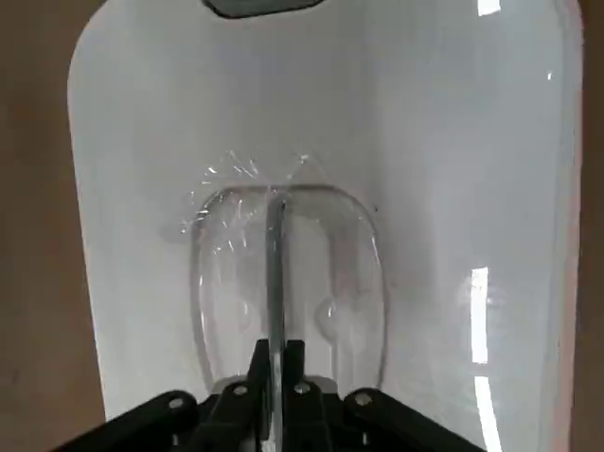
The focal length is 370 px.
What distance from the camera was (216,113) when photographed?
17.5 cm

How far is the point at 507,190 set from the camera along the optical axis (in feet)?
0.475

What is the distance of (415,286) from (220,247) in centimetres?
9.5

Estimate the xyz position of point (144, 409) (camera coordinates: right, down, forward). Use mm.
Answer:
(-43, 51, 100)

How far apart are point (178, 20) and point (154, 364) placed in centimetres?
17.9

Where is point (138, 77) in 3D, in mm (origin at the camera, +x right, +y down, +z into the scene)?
(-81, -74, 180)

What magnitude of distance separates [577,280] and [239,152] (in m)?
0.152

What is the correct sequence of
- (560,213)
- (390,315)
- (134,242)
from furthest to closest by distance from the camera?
(134,242) > (390,315) > (560,213)

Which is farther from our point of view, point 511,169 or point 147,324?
point 147,324

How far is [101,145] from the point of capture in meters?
0.193

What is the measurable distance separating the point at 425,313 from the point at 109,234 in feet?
0.558

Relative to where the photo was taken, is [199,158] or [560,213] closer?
[560,213]

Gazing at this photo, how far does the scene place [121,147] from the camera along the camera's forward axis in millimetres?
191

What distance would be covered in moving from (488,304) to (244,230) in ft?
0.373

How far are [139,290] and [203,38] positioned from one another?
134 mm

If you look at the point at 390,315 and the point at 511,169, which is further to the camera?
the point at 390,315

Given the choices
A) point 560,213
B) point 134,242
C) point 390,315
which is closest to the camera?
point 560,213

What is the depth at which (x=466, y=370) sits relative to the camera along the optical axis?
159 millimetres

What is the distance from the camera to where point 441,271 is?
0.513 ft

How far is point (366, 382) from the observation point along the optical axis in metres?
0.174

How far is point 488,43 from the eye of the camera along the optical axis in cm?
13.9

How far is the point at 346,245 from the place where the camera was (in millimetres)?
166

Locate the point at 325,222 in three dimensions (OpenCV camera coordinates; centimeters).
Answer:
(1.1, -0.1, 16.7)
